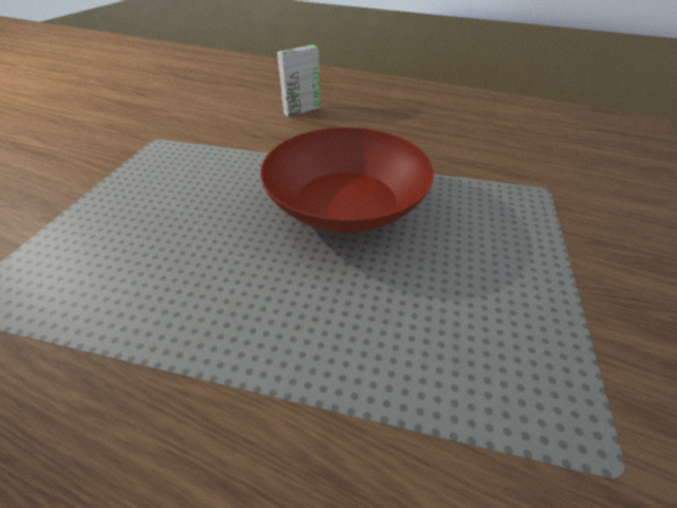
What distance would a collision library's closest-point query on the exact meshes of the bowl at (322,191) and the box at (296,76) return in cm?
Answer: 11
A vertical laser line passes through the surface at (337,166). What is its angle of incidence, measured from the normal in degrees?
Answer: 39
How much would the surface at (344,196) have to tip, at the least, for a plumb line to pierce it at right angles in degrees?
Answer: 0
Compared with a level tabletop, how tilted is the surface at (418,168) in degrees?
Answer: 58
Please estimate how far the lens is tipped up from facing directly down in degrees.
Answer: 46
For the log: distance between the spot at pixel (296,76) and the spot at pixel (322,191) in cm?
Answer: 16
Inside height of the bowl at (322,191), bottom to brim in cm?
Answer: 3
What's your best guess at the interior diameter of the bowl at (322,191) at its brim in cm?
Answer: 12
